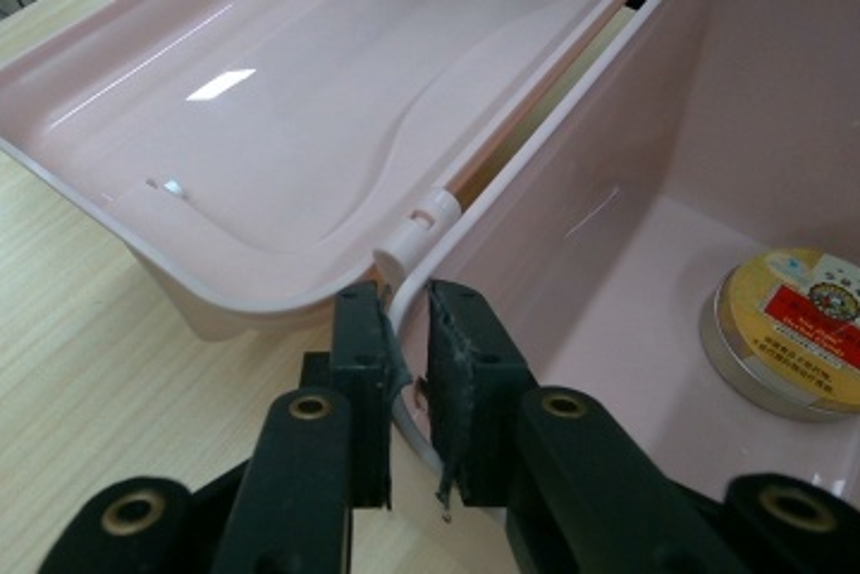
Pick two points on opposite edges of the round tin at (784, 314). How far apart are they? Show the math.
Physical size ≈ 7.0 cm
Edges: (784, 249), (784, 414)
Apparent size = 414 − 249 = 165 px
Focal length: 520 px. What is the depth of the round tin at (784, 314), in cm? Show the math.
Depth = focal length × physical size ÷ apparent size = 520 × 7.0 ÷ 165 = 22.1 cm
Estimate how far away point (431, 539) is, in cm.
19.0
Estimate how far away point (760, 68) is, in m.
0.207
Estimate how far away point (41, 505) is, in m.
0.202
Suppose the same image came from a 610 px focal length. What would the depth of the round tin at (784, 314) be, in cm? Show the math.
Depth = focal length × physical size ÷ apparent size = 610 × 7.0 ÷ 165 = 25.9 cm
